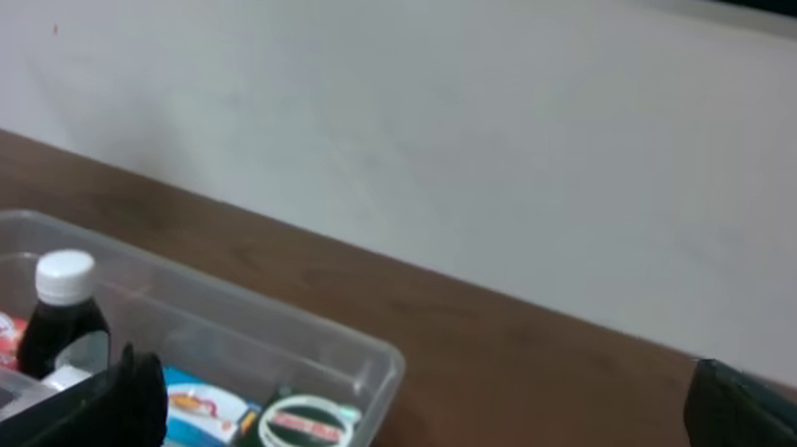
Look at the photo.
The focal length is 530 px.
how much left or right till im lined up with the white ribbed cap near 65,269
Use m.
Answer:
Left by 0.220 m
What's the distance to the container near 222,332 from the camera position? Use m.
Answer:
Around 0.371 m
Is the bottle near 65,338 found on the right side of the jaws from the camera's view? (Y/N)
Answer:
N
With respect to the gripper, is the container near 222,332 located on the left or on the right?
Answer:
Left
Would moving the gripper 0.4 m in its pointing direction leave it still before the white ribbed cap near 65,269? (Y/N)
Answer:
N
